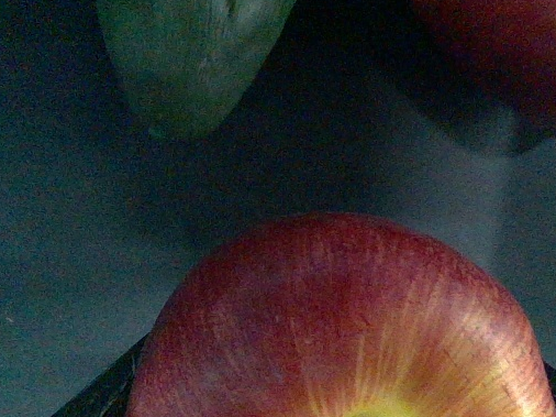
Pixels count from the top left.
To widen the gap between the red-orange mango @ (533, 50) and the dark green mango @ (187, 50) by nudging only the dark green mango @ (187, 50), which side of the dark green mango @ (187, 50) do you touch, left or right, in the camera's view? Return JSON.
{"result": "right"}

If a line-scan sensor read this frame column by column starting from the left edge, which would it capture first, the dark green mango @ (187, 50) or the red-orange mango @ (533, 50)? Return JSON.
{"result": "the dark green mango"}

